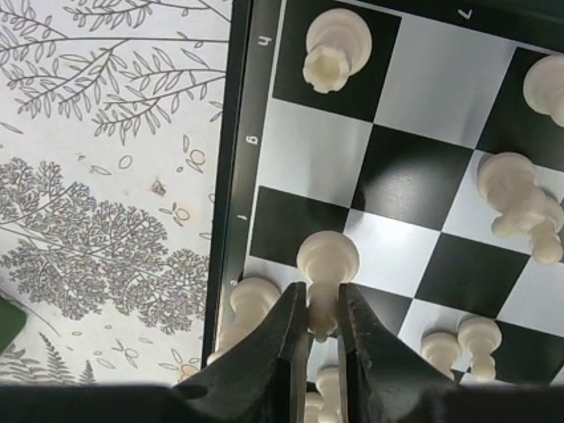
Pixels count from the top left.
The point at [17, 15] or the point at [126, 328]: which one is nearer the camera?
Answer:
The point at [17, 15]
The point at [372, 366] or the point at [554, 289]: which one is nearer the camera?
Answer:
The point at [372, 366]
How far does the point at [262, 70] lie from the point of view of this shot in cm?
Answer:
About 15.6 cm
How far from the camera would you say the point at [523, 292] is in cm?
Answer:
About 17.6 cm
